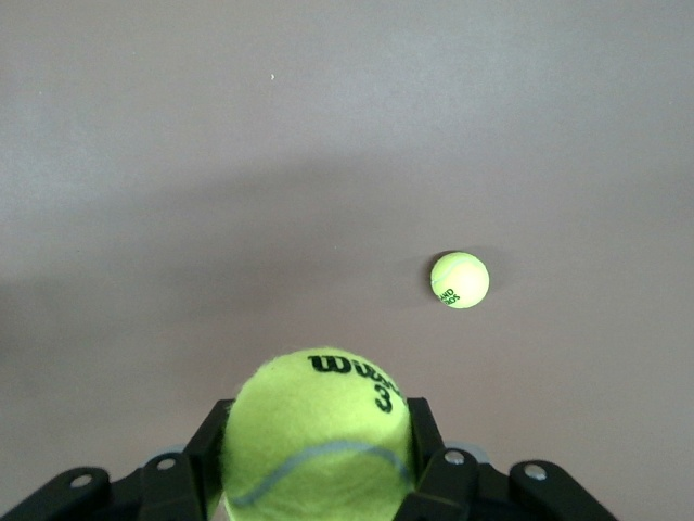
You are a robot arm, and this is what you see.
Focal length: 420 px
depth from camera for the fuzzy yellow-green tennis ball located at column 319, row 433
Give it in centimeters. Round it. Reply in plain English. 11 cm, roughly.
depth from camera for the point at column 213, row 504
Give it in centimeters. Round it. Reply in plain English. 12 cm, roughly.
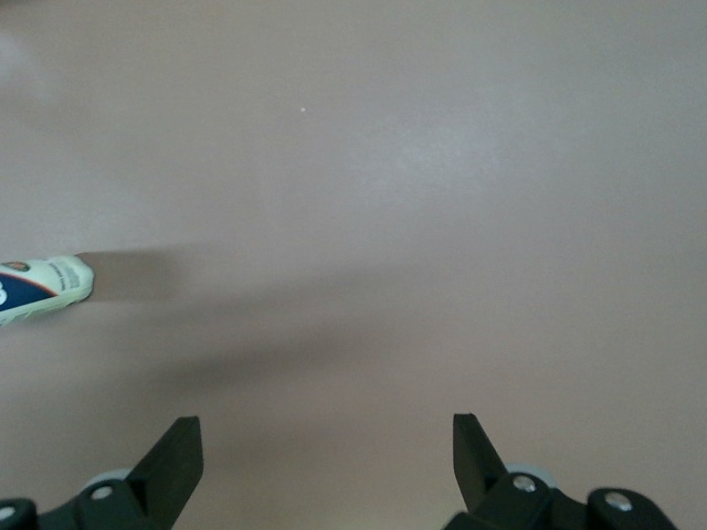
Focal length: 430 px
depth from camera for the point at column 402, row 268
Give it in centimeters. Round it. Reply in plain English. 61 cm, roughly.
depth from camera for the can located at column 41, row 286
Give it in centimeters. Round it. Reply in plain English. 52 cm, roughly.
